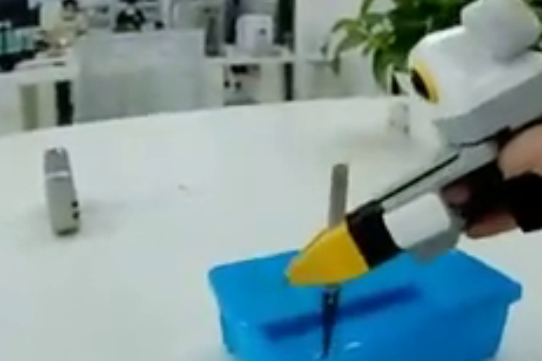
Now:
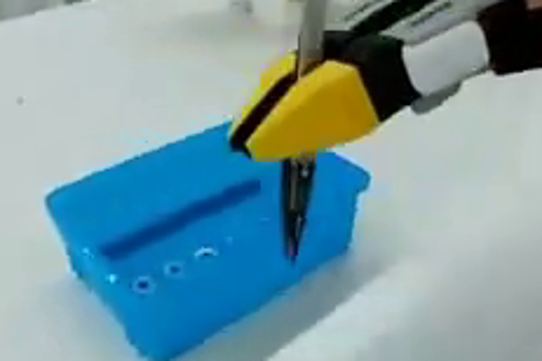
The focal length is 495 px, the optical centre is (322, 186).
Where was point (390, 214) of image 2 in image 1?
[537, 325]
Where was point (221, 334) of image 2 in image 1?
out of view
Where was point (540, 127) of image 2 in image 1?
out of view
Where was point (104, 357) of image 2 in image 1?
out of view
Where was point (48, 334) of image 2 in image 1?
out of view
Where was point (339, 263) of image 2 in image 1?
out of view
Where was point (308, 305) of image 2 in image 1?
out of view
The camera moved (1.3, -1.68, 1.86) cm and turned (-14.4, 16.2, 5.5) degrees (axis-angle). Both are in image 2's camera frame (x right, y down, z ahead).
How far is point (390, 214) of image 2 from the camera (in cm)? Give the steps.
In image 1: (537, 325)
Lens distortion: too large to triangulate
Estimated depth ~ 36.3 cm
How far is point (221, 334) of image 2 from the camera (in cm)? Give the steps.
In image 1: out of view, so can't triangulate
Estimated depth ~ 25.8 cm
